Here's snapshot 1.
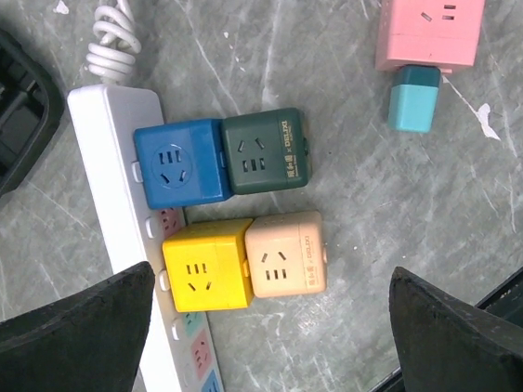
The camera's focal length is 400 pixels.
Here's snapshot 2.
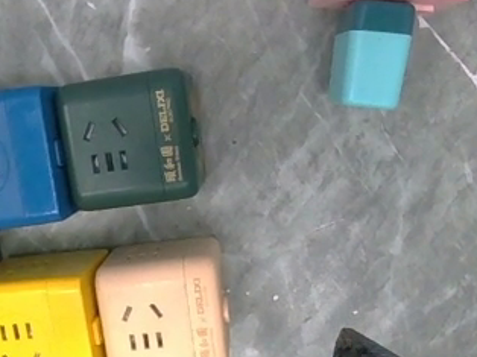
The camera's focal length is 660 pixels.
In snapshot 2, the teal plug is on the right.
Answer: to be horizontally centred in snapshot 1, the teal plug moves left.
